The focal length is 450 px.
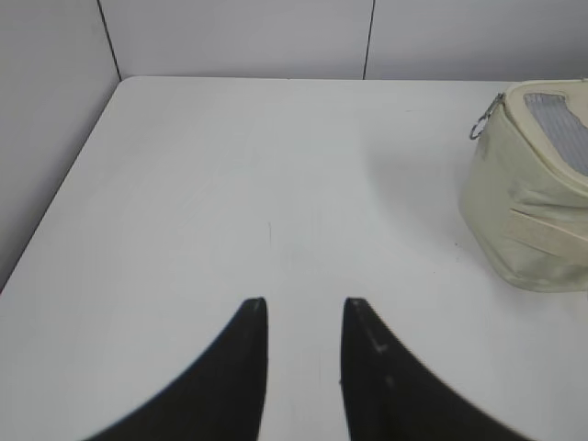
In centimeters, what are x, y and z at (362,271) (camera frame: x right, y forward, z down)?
(6.7, 44.0, 6.4)

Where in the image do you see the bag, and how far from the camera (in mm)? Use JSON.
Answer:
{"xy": [529, 202], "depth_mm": 365}

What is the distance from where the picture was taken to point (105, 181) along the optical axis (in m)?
0.540

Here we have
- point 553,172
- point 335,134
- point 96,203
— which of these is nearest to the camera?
point 553,172

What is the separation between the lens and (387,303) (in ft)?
1.357

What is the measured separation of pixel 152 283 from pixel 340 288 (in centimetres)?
17.9

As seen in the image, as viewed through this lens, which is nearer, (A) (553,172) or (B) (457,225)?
(A) (553,172)

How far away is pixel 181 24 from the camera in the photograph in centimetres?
68.5

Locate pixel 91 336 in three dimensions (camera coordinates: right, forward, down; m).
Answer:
(-0.174, 0.391, 0.113)

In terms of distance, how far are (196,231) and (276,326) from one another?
0.143 metres

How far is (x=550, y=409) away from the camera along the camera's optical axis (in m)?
0.346

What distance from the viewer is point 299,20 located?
0.691 m

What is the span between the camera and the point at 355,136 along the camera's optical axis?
0.605 m

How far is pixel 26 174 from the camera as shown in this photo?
49.7cm

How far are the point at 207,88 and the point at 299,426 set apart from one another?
1.691 ft

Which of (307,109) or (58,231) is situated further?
(307,109)

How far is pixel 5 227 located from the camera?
463 mm

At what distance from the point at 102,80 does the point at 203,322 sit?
45.2 centimetres
